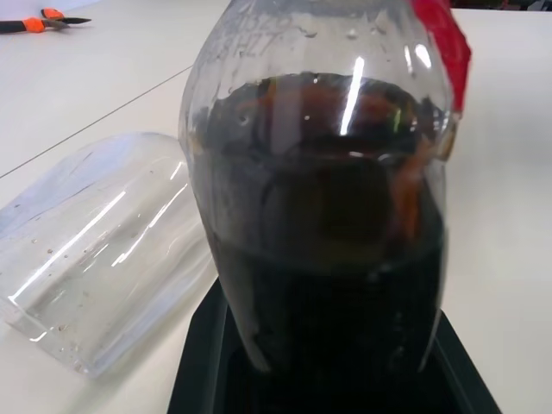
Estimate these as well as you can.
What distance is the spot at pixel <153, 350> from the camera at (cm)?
Approx. 13.1 cm
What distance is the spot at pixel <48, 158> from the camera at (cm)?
Approx. 23.4 cm
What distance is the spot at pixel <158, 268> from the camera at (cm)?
Approx. 15.1 cm
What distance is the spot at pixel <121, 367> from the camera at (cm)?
Approx. 12.6 cm
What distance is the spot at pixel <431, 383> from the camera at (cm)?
Approx. 6.1 cm
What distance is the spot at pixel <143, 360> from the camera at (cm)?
Approx. 12.8 cm
